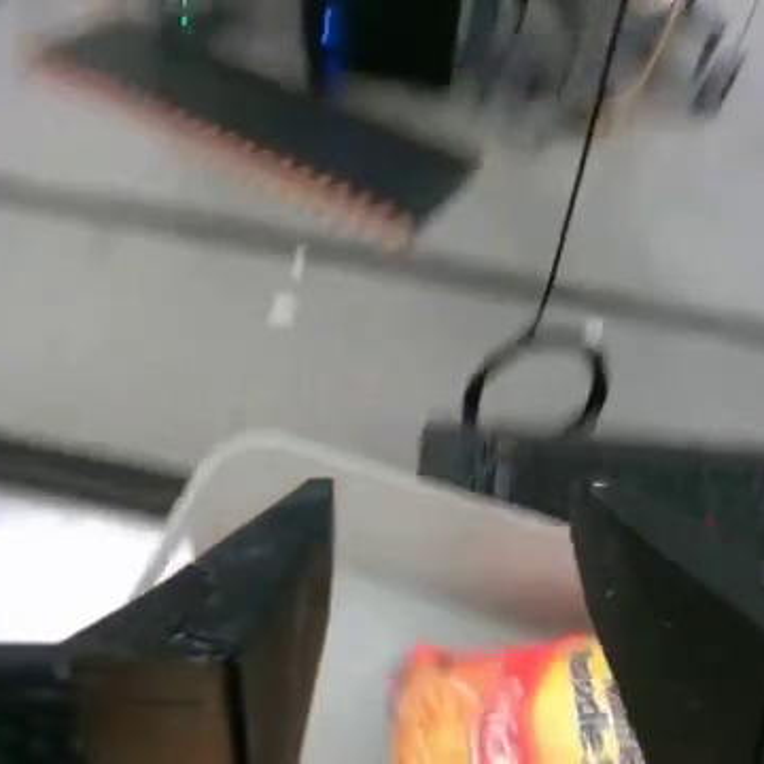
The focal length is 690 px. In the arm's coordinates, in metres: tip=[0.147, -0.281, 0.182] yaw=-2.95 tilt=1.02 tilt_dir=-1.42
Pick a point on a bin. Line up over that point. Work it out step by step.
Bin: pixel (366, 610)
Where the gripper would land: (383, 740)
Error right in the image ≈ -0.008 m
Error up in the image ≈ 0.049 m
Image right, in the arm's axes = (cos(yaw), sin(yaw)) = (cos(-2.95), sin(-2.95)) = (-0.982, -0.190)
Image up, in the arm's axes = (-sin(yaw), cos(yaw)) = (0.190, -0.982)
Move = error right × image right + error up × image up = -0.008 × (-0.982, -0.190) + 0.049 × (0.190, -0.982) = (0.017, -0.047) m
Target = tip + move = (0.147, -0.281) + (0.017, -0.047) = (0.164, -0.328) m
Distance to move = √(0.017² + (-0.047)²) = 0.050 m
Lined up before moving (within 0.02 m)? 0.050 ≥ 0.02, so no
